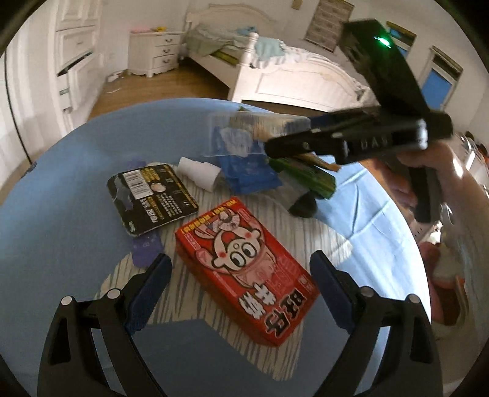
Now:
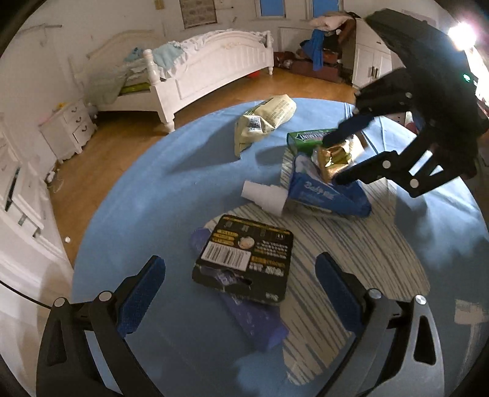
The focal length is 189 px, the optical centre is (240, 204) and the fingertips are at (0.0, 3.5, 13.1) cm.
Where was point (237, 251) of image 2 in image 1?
[146, 187]
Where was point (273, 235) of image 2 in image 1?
[182, 199]
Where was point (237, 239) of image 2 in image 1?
[155, 181]
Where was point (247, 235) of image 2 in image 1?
[164, 184]
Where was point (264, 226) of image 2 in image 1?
[184, 189]
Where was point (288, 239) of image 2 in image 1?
[189, 209]
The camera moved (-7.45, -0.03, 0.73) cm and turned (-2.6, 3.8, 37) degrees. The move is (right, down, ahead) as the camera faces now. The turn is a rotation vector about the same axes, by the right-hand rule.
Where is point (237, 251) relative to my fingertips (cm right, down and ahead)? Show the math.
Match in image 1: (146, 187)
Lens distortion: too large to triangulate
Estimated depth ≈ 12.1 cm
Right of the camera = (x - centre x) * depth / focal length = (237 - 240) * 12.1 / 189 = -0.2 cm
Down from the camera = (y - centre y) * depth / focal length = (251 - 204) * 12.1 / 189 = 3.0 cm
From the fingertips = (right, down, depth) - fingertips = (-0.2, 3.0, 12.1) - (0.0, 3.5, 13.1) = (-0.2, -0.5, -1.0) cm
Between the fingers? yes
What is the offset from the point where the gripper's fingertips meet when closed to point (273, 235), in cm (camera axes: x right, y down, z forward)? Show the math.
Match in image 1: (182, 199)
Lens distortion: small
Corrected for the turn = (182, 199) rotated by (2.6, -3.8, -37) degrees = (175, 231)
Parallax in x = 175 - 273 = -98 px
Pixels from centre = 175 - 240 = -65 px
Depth = (focal length * move right - pixels from centre * move ahead) / parallax = (189 * (-7.45) - (-65) * 0.73) / (-98) = (-1408.05 - (-47.45)) / (-98) = -1360.6 / (-98) = 13.9 cm
Right of the camera = (x - centre x) * depth / focal length = (273 - 240) * 13.9 / 189 = 2.4 cm
Down from the camera = (y - centre y) * depth / focal length = (235 - 204) * 13.9 / 189 = 2.3 cm
From the fingertips = (right, down, depth) - fingertips = (2.4, 2.3, 13.9) - (0.0, 3.5, 13.1) = (2.4, -1.2, 0.8) cm
Between the fingers? maybe
